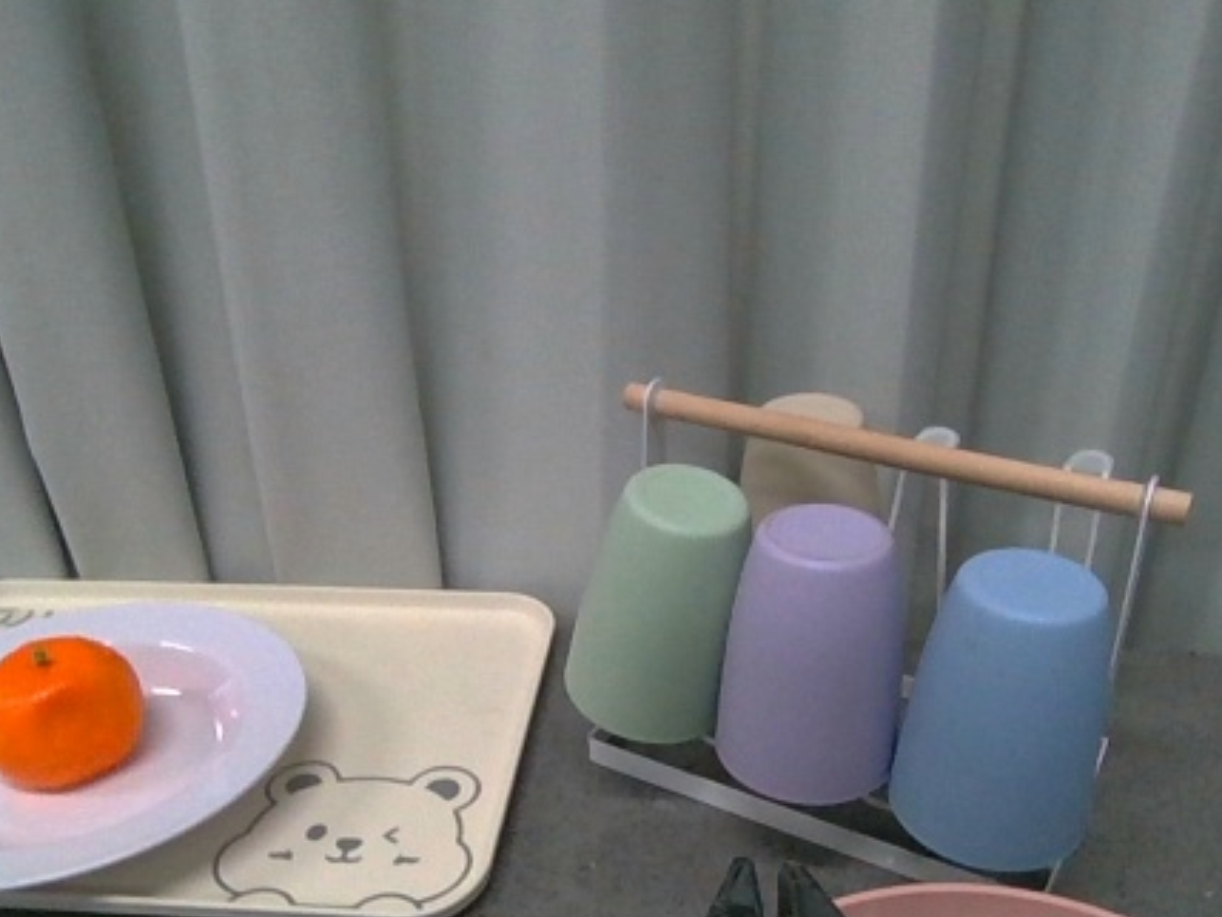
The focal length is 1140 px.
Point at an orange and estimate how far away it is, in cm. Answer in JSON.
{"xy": [55, 710], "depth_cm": 52.4}
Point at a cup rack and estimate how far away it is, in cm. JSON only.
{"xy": [858, 830], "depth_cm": 53.3}
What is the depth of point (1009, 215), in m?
0.597
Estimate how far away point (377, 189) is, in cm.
56.4
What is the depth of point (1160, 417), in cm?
63.4
